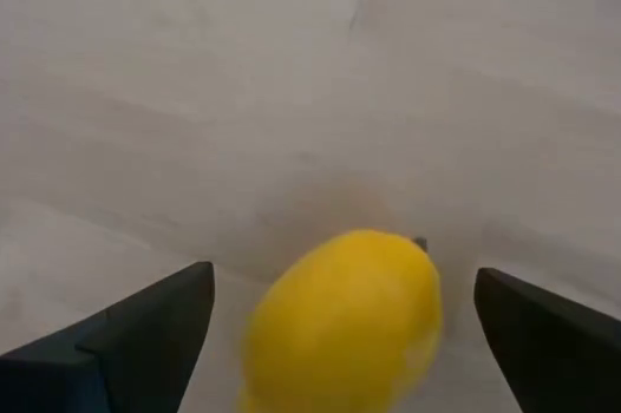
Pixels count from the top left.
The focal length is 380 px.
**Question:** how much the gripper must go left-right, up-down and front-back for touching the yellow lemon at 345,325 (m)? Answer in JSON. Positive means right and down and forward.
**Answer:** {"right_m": -0.003, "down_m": 0.006, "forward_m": -0.013}

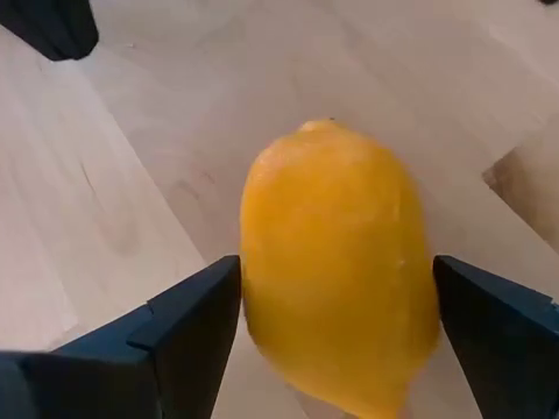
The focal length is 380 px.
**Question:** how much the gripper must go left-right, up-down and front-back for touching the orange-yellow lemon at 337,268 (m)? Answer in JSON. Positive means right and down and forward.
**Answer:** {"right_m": -0.003, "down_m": -0.016, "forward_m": -0.023}

